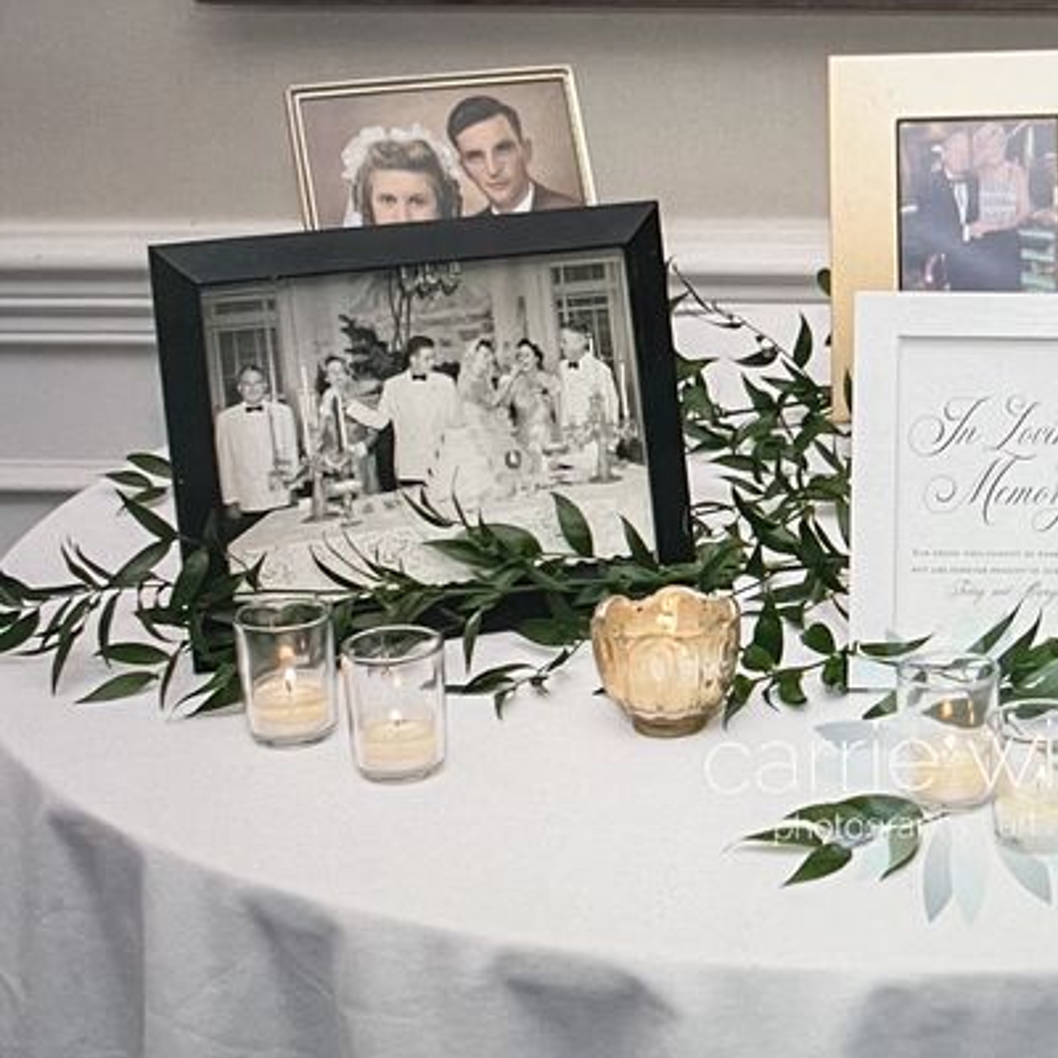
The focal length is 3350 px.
In the actual world, the black picture frame near (403, 249) is how far from the gold mercury glass votive near (667, 657), in m? Roughly is fine.
They're about 0.3 meters apart.
How far is the glass votive holder near (945, 728) from the framed photograph near (419, 390), in m? Roughly is fine.
Best guess: 0.4 meters.
Check whether the gold mercury glass votive near (667, 657) measures more than 0.15 meters from side to side.
no
Check whether the width of the glass votive holder near (945, 728) is under 0.084 meters.
yes
